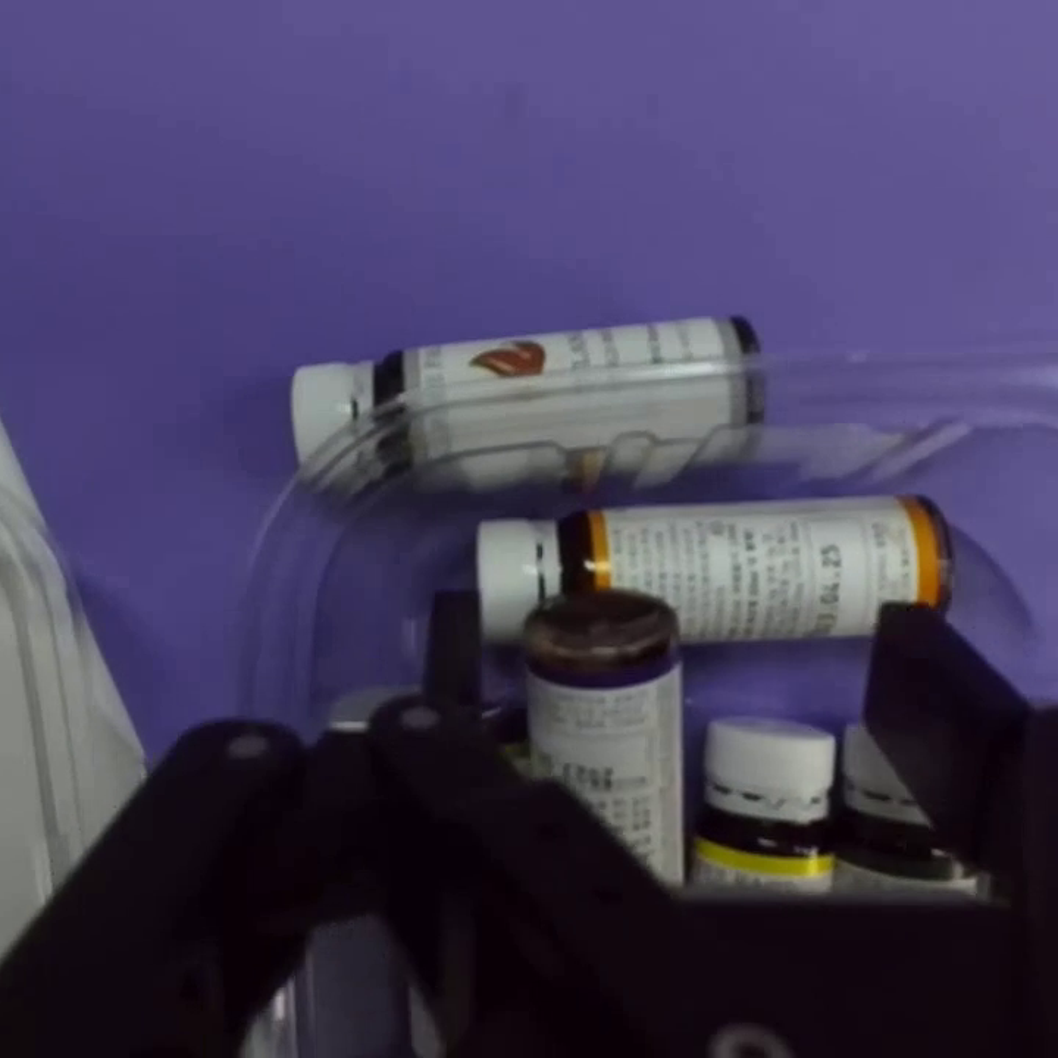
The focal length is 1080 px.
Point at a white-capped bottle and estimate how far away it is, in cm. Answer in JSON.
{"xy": [785, 567], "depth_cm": 17.5}
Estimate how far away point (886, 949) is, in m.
0.090
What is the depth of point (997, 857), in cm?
12.8
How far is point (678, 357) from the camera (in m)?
0.176
